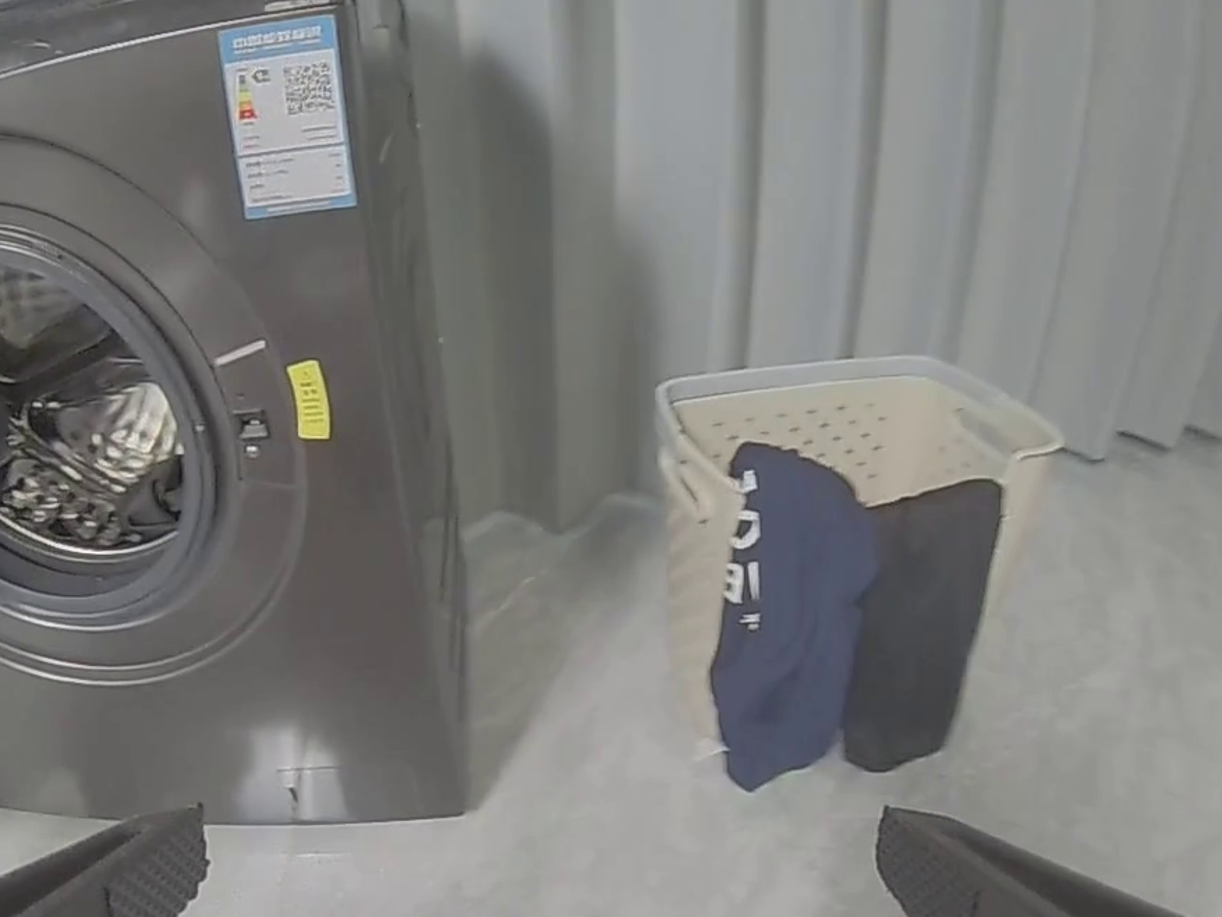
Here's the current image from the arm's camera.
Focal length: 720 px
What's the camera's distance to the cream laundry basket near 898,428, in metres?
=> 0.837 metres
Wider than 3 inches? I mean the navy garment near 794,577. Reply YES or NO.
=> YES
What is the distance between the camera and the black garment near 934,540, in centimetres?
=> 58.0 centimetres
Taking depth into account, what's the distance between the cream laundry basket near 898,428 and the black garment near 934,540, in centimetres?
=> 29.8 centimetres
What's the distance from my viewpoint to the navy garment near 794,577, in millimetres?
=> 538 millimetres
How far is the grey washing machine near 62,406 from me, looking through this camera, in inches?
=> 30.6 inches
